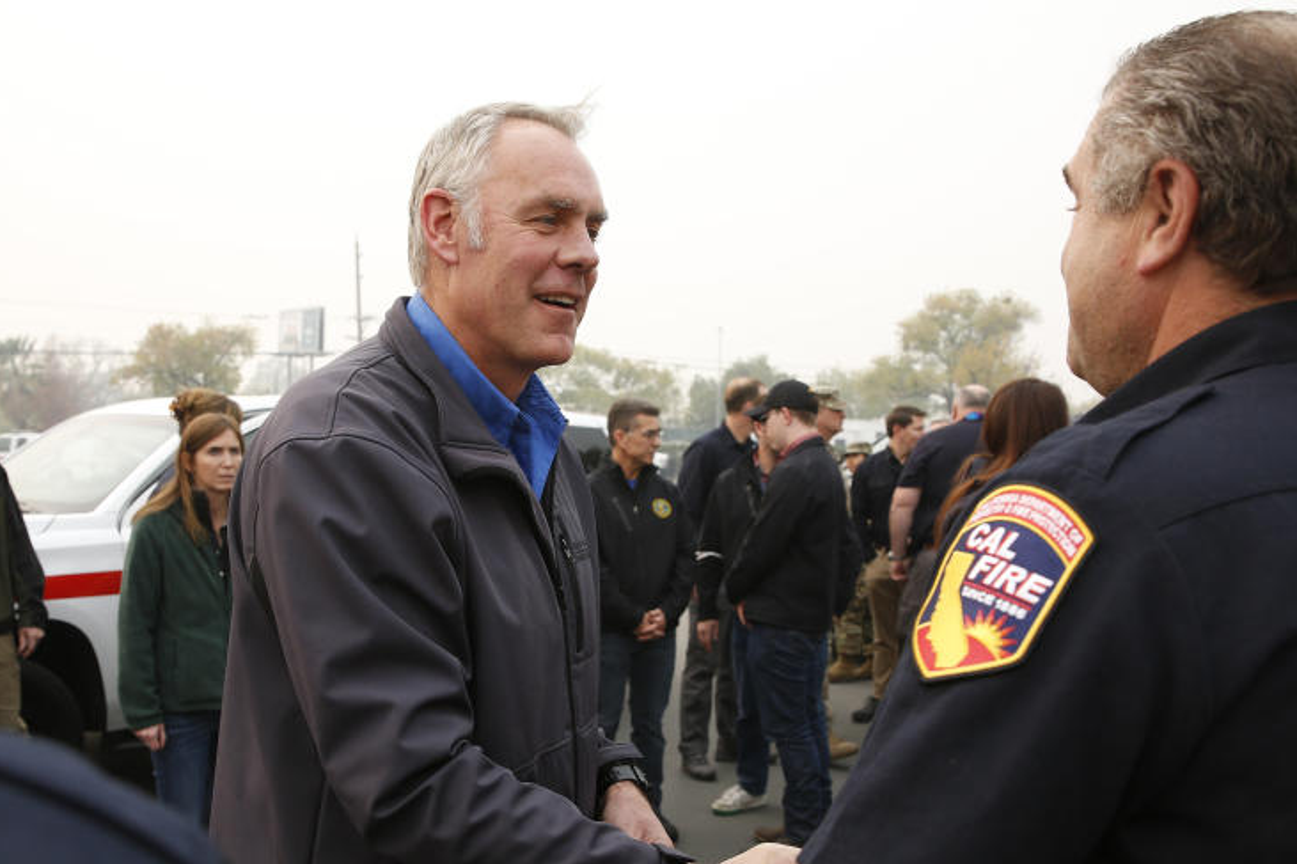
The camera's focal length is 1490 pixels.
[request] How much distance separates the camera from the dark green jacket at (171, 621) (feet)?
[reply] ~15 ft
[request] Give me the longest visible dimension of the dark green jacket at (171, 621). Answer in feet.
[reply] ~2 ft
